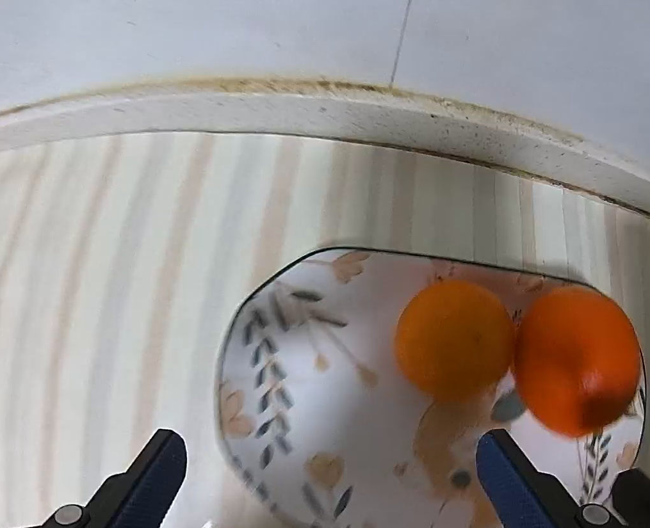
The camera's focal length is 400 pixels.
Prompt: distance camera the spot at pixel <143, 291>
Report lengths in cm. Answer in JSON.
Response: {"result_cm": 23.8}

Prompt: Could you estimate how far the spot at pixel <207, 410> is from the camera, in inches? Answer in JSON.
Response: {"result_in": 8.5}

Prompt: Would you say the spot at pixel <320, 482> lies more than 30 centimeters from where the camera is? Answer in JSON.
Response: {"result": false}

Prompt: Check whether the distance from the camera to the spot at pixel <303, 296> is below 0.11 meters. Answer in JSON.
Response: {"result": false}

